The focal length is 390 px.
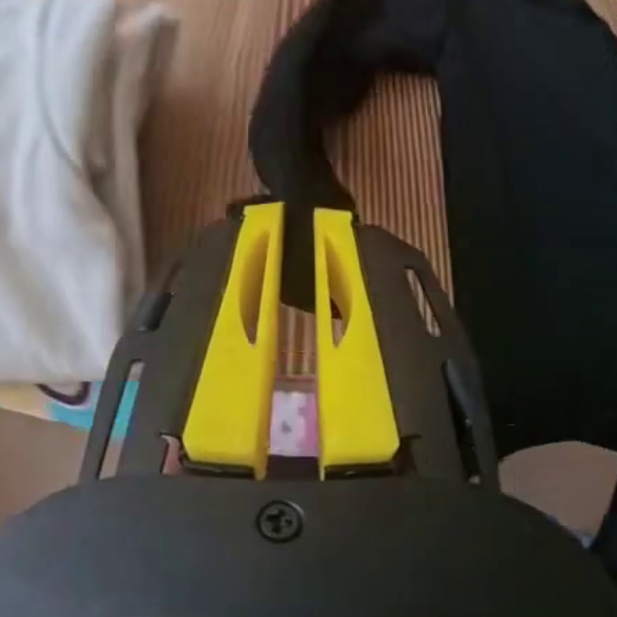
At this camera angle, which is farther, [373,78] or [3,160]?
[373,78]

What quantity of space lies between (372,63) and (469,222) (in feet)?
0.763

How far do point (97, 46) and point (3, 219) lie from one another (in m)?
0.166

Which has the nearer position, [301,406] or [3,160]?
[3,160]

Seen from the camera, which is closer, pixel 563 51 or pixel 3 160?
pixel 3 160

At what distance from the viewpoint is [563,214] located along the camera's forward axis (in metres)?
0.469

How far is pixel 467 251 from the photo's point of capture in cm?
43.1

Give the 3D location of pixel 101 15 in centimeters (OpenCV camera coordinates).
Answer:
(-18.1, -24.1, 24.4)

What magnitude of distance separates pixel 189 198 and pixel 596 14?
0.891 meters

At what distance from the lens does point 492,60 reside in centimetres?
44.6

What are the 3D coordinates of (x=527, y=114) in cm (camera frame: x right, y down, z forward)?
(31.9, -26.0, 46.2)

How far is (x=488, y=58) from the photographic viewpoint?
0.443 meters

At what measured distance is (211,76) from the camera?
393 mm

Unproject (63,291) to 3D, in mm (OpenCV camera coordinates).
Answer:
(-195, -5, 279)

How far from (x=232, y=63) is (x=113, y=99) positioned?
19.4 centimetres

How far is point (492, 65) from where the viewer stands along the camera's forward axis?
44.5 cm

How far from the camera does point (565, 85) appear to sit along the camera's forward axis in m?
0.479

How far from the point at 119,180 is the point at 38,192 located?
6.7 cm

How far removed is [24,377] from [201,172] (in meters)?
0.265

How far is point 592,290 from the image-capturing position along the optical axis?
1.540 ft

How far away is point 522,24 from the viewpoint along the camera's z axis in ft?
1.564
